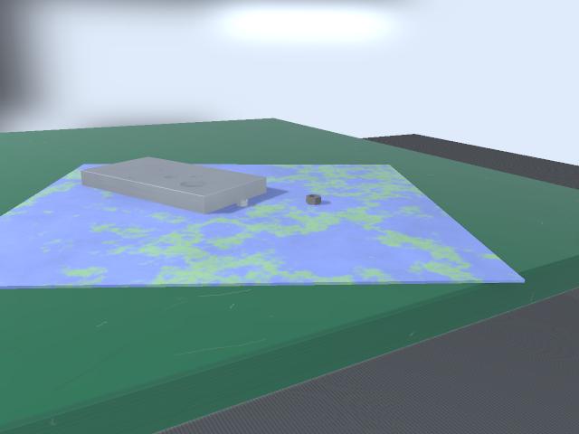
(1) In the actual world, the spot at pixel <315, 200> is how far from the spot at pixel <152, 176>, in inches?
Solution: 6.5 inches
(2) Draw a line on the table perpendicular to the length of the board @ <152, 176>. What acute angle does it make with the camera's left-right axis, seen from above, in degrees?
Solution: 57°
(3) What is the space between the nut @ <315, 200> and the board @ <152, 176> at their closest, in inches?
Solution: 2.0 inches
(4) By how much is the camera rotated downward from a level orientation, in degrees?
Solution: 18°
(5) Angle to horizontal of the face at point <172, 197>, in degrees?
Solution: 90°
